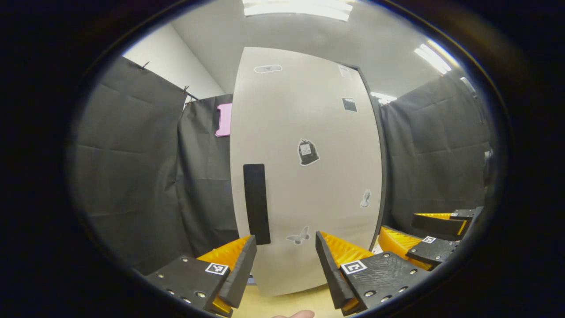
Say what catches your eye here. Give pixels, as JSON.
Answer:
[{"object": "closed cabinet door", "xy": [309, 176]}]

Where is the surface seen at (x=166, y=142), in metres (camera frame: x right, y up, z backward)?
(-0.240, 0.044, -0.218)

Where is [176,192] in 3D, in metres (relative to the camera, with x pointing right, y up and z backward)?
(-0.210, -0.071, -0.219)

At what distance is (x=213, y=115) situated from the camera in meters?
0.281

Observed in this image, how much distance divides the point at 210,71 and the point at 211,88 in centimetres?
13.2

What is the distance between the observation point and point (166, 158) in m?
0.214

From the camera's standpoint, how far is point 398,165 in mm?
317

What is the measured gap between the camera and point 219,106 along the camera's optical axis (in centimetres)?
28.6

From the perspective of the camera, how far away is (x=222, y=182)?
24.5 centimetres

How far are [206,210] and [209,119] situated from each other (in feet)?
0.726

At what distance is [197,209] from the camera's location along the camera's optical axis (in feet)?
0.737

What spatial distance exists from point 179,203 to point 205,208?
0.060m

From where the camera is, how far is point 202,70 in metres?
0.542

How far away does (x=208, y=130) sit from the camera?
27.1cm

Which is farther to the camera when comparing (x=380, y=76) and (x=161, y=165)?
(x=380, y=76)

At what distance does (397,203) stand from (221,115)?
54.0cm

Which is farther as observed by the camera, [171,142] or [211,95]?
[211,95]

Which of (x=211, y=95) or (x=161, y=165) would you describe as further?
(x=211, y=95)
